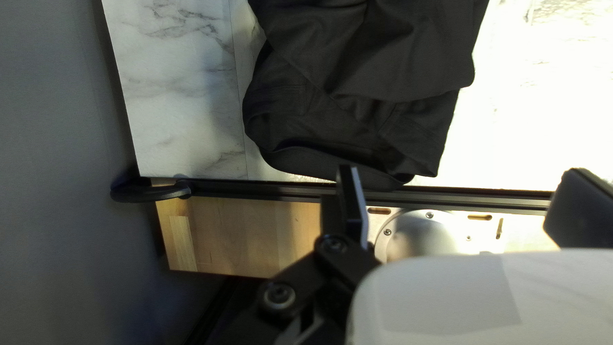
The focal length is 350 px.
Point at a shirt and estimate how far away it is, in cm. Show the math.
Position in the image: (357, 77)
Edges: (245, 94), (458, 94)
Apparent size = 458 - 245 = 213 px
Actual size ~ 21.5 cm
Distance from the camera = focal length * actual size / apparent size = 350 * 21.5 / 213 = 35.3 cm
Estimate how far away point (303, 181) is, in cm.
43.8
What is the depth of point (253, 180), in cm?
45.1
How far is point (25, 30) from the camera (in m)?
0.34
